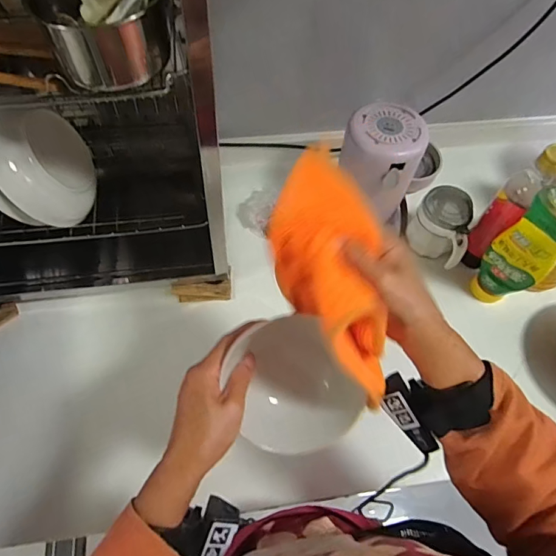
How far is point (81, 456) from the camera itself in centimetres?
56.5

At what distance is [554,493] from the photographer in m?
0.32

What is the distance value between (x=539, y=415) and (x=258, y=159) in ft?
2.08

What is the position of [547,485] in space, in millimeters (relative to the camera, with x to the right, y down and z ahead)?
(197, 151, 321)

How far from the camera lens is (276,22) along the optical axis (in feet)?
2.27

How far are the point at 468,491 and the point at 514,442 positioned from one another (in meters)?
0.07

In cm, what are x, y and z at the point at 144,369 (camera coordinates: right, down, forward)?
(-19.9, 13.5, 63.1)

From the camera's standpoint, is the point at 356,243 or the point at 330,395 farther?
the point at 330,395

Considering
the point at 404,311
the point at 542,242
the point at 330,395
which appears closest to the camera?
the point at 404,311

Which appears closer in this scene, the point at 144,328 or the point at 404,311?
the point at 404,311

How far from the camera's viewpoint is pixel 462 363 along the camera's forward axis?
0.35 m

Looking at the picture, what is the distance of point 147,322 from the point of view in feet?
2.15

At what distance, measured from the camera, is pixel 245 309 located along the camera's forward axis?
68.5cm

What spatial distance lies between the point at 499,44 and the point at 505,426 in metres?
0.70

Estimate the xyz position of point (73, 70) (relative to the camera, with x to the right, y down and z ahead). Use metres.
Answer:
(-0.179, -0.181, 0.368)

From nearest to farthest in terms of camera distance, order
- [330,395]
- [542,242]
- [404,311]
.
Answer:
[404,311] → [330,395] → [542,242]

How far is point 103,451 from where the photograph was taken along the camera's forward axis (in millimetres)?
570

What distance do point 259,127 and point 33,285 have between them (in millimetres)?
490

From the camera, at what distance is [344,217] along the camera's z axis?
0.35 metres

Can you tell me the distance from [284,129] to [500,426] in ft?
2.01

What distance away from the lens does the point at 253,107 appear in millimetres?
765

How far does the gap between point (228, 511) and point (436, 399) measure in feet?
0.66
